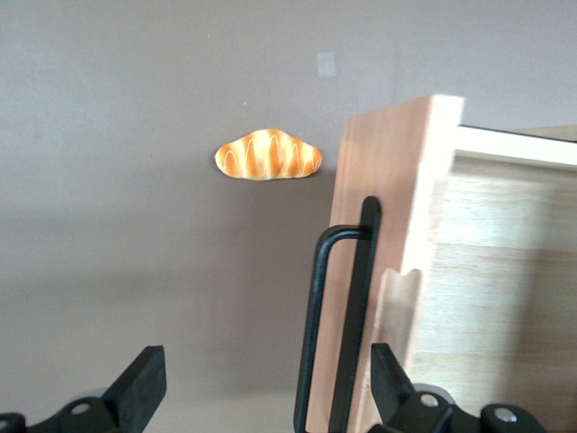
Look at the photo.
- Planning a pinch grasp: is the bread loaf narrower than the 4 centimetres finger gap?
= nope
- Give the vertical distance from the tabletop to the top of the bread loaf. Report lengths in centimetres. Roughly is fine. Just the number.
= 4
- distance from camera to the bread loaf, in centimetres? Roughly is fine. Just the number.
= 43
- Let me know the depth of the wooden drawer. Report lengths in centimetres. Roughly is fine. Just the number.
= 31
